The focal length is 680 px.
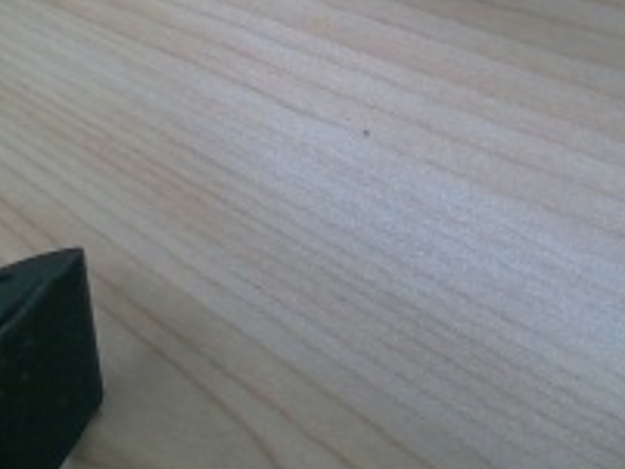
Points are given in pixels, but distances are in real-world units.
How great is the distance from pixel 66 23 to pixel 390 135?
4.9cm

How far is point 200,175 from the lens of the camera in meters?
0.086

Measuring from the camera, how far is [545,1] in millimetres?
96

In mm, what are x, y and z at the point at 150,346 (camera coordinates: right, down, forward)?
(-18, 12, 77)

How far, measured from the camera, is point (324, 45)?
94 millimetres

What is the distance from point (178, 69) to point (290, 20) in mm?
17

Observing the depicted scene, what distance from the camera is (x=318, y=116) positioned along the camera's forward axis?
0.089 m

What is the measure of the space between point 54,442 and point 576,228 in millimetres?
60

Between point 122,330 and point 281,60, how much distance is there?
42mm

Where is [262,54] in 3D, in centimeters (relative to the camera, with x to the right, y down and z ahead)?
(-0.7, -2.5, 9.4)

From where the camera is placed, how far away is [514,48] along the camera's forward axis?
0.302 feet

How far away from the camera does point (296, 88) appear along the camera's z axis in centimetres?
9.1

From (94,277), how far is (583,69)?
6.9 centimetres

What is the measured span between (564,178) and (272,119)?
3.8 cm

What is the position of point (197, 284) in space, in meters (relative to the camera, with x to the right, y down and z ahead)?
(-0.013, 0.006, 0.079)

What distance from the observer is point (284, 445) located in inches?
2.79

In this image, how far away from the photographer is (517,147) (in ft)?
0.279

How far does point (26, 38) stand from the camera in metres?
0.097
